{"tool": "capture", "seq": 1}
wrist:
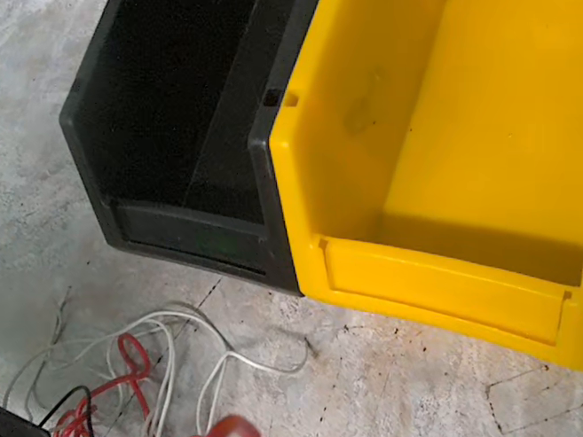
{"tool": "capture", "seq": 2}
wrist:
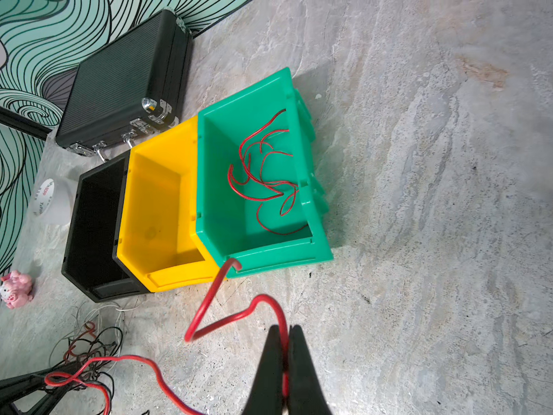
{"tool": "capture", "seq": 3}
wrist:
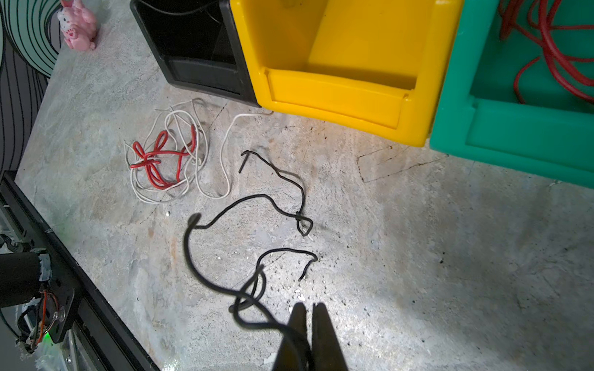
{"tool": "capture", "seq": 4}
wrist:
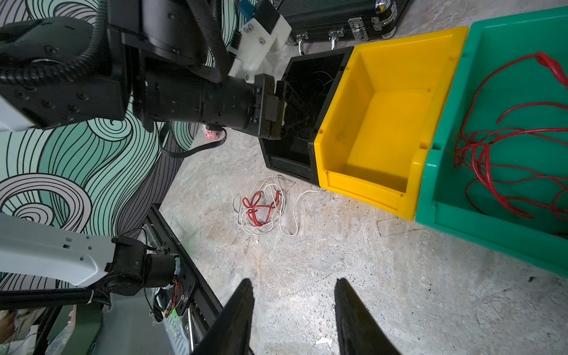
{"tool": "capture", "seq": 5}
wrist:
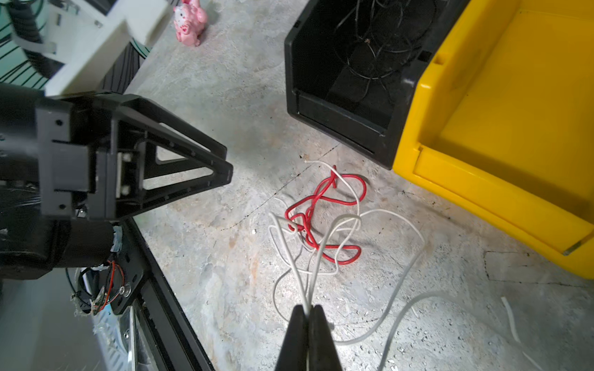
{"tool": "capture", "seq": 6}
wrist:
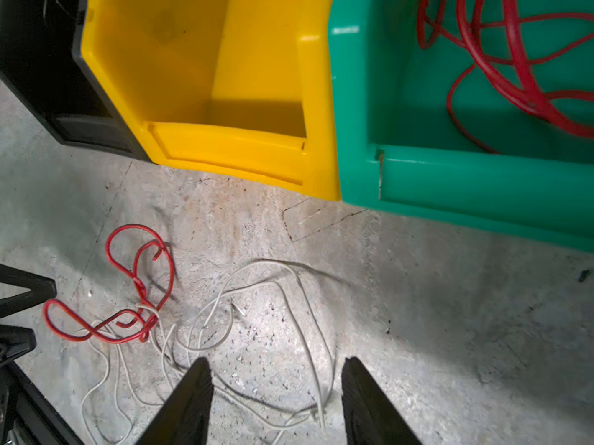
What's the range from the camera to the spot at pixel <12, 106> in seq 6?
32.0 centimetres.
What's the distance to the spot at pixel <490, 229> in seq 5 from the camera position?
16.7 centimetres.
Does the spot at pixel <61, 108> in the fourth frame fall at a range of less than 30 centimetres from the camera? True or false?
True.
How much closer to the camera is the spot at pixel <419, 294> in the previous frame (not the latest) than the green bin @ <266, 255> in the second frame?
5.4 centimetres.
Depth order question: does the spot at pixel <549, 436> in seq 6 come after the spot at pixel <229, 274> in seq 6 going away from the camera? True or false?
False.
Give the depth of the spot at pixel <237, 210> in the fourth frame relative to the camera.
41.5 centimetres.
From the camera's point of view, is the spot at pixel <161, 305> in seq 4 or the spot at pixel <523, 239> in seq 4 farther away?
The spot at pixel <161, 305> in seq 4.
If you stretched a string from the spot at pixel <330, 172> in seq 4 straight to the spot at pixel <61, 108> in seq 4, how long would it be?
25.8 centimetres.
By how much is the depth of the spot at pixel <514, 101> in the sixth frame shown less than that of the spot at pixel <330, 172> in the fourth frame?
14.2 centimetres.
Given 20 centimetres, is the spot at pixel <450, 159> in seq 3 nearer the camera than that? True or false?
True.
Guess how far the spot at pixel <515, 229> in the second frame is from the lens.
18.3 centimetres.
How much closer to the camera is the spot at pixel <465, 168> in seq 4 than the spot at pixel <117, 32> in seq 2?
29.0 centimetres.
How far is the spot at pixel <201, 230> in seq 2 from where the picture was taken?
22.9 centimetres.
